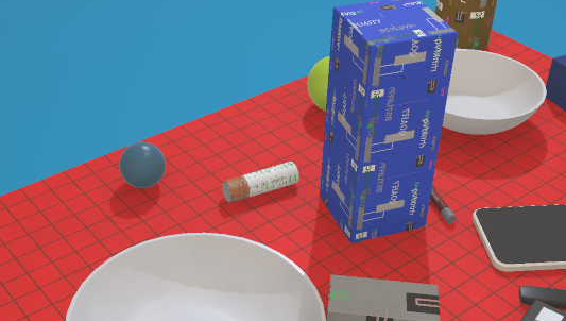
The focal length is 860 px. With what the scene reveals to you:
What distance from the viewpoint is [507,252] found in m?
0.730

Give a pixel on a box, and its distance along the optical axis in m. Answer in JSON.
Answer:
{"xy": [382, 316], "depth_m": 0.623}

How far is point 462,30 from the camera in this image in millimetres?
1001

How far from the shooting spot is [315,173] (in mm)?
825

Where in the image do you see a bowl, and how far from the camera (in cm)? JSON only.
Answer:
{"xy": [490, 93], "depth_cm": 94.0}

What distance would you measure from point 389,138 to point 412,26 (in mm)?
91

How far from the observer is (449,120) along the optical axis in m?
0.851

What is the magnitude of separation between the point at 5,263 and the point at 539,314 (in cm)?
43.0

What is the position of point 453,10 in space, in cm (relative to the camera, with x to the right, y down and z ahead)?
(19.4, -17.1, 99.2)

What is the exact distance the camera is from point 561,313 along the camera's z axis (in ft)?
2.186

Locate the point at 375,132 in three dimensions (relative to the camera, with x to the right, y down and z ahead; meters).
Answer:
(0.072, -0.022, 0.681)

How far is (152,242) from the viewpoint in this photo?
0.681m

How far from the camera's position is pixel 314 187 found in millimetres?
808

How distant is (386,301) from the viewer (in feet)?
2.085
